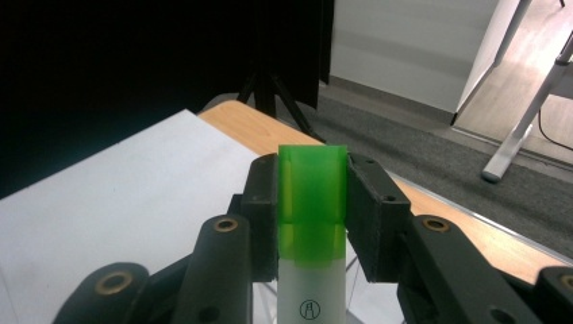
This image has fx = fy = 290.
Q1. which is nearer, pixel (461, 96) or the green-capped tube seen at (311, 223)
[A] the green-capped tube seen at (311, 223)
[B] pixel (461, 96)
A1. A

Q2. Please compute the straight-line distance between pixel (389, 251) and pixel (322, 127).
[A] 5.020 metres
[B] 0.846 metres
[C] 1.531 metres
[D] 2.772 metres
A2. C

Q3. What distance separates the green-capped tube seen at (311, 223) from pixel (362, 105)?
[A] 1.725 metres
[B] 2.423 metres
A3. A

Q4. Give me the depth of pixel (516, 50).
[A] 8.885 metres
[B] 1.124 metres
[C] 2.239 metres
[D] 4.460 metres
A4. C

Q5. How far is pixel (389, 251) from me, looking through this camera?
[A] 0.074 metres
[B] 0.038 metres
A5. A

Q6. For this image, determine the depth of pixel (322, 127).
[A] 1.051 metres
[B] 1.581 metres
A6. B

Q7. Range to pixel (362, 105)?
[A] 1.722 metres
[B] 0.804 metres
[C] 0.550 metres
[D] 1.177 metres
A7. A

